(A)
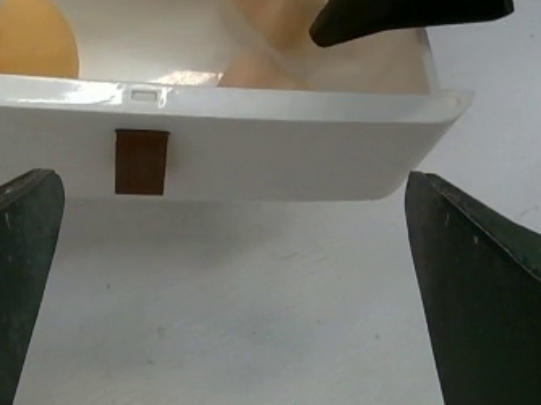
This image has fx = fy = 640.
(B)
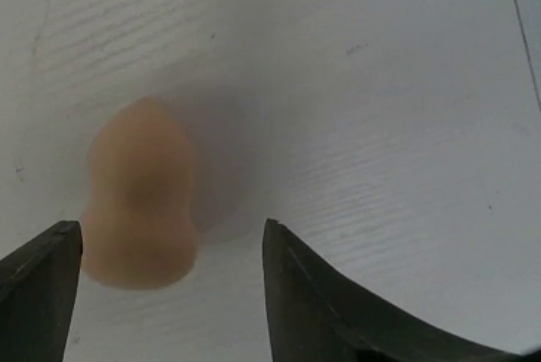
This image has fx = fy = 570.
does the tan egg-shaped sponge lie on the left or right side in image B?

Left

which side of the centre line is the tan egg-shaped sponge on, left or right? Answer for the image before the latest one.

Left

